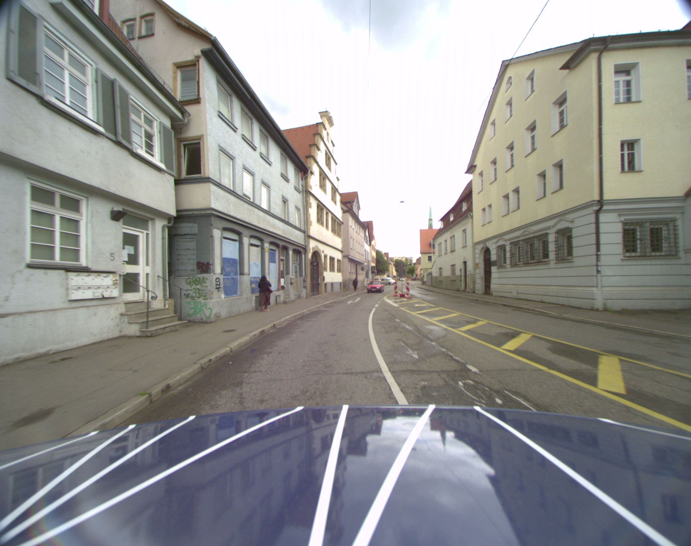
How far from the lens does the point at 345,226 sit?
31906 mm

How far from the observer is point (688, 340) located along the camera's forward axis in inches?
262

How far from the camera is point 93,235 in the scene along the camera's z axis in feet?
19.7

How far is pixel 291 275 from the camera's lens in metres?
15.9

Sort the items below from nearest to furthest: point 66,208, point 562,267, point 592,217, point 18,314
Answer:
point 18,314 < point 66,208 < point 592,217 < point 562,267

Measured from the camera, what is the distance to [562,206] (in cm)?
1231

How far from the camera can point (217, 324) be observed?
29.3 ft

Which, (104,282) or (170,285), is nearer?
(104,282)

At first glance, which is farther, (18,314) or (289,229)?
(289,229)

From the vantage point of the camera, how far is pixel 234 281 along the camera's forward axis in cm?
1047

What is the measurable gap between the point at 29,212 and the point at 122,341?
3.31 m

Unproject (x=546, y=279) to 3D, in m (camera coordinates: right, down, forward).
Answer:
(10.68, 0.34, 13.53)

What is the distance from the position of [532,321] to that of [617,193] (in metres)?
6.42

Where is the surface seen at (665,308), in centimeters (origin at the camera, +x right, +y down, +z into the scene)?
(1276, 143, 1014)

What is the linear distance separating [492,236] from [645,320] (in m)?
11.1

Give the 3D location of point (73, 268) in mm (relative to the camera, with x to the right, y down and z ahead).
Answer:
(-6017, -93, 5671)

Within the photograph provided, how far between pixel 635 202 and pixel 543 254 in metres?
4.27

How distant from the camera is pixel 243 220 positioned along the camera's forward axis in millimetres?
10839

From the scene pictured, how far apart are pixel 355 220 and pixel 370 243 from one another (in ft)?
56.2

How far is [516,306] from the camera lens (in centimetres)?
1346

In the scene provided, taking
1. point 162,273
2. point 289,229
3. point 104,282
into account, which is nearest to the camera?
point 104,282

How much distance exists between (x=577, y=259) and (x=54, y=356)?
17677mm

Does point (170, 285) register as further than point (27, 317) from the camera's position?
Yes
